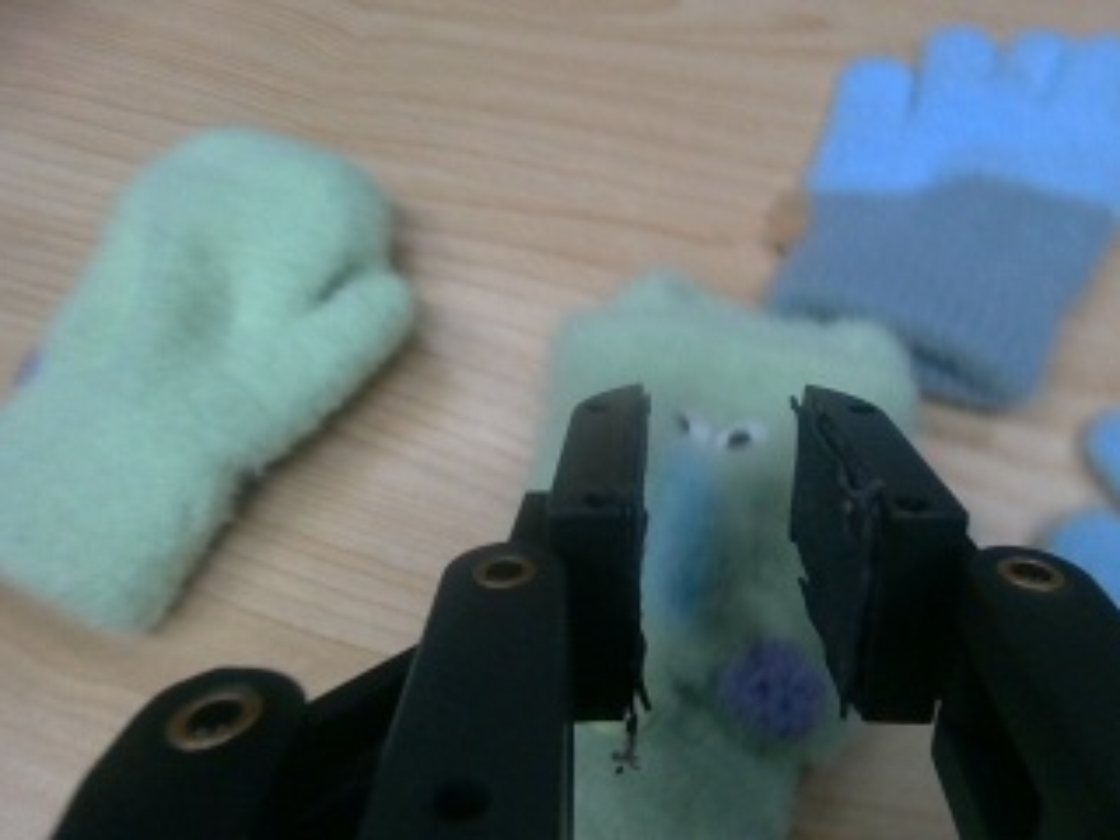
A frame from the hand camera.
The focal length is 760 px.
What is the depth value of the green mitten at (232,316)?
It's 16.1 centimetres away.
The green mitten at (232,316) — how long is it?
That's around 10.6 centimetres.
